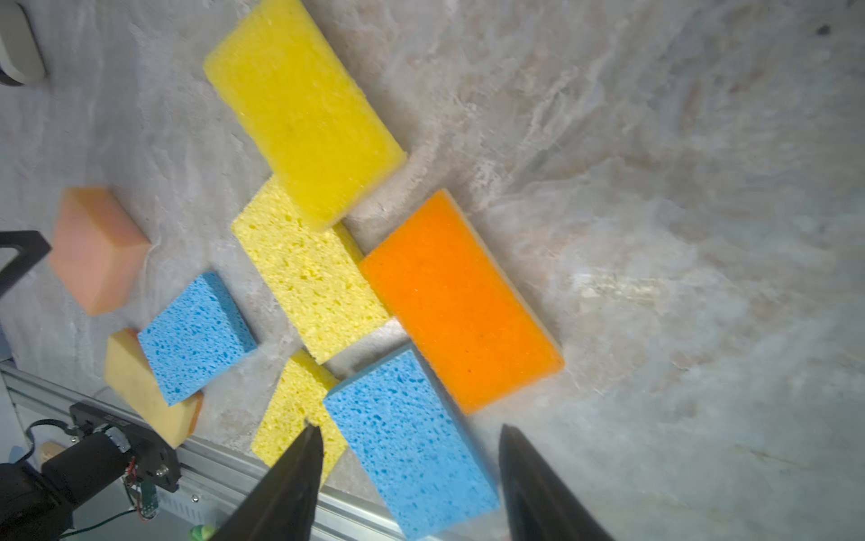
Query: Cropping in from just one edge, from which edge, top or bottom, would the blue sponge at (410, 442) survive longer than the orange sponge at (434, 275)?
Result: top
Query: If this picture were rotated 90 degrees clockwise, which of the orange sponge at (434, 275) or the blue sponge at (410, 442) would be further left?
Result: the blue sponge
